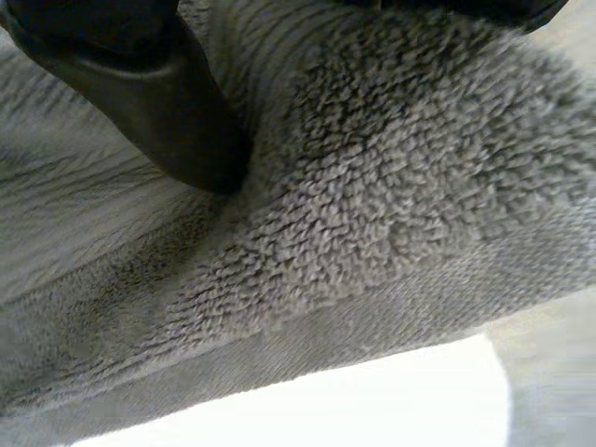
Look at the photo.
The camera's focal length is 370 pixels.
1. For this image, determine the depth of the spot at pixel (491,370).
23.7 inches
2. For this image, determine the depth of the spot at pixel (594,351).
21.9 inches
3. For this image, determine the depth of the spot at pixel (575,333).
22.3 inches
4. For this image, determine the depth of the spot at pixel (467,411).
19.1 inches
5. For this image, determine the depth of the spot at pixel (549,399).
23.9 inches
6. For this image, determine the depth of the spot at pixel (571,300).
22.1 inches
